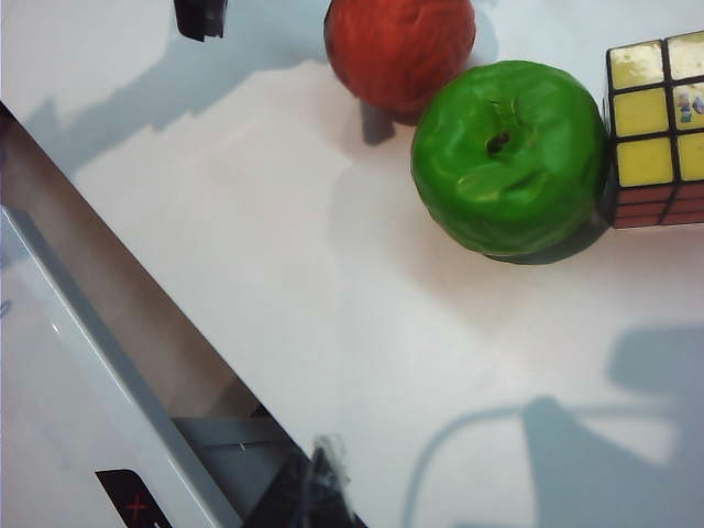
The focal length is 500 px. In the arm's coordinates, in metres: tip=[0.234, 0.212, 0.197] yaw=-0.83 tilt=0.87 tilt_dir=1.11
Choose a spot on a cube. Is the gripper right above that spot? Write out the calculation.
Cube: pixel (653, 101)
Where the gripper would land: (476, 416)
Offset right in the image ≈ 0.080 m
Offset up in the image ≈ 0.114 m
Image right, in the arm's axes = (cos(yaw), sin(yaw)) = (cos(-0.83), sin(-0.83)) = (0.675, -0.738)
Image up, in the arm's axes = (-sin(yaw), cos(yaw)) = (0.738, 0.675)
Move = offset right · image right + offset up · image up = 0.080 · (0.675, -0.738) + 0.114 · (0.738, 0.675) = (0.138, 0.018) m
Goal = tip + move = (0.234, 0.212) + (0.138, 0.018) = (0.372, 0.230) m
Distance to move = √(0.138² + 0.018²) = 0.139 m
Lined up (within 0.02 m)? 0.139 ≥ 0.02, so no
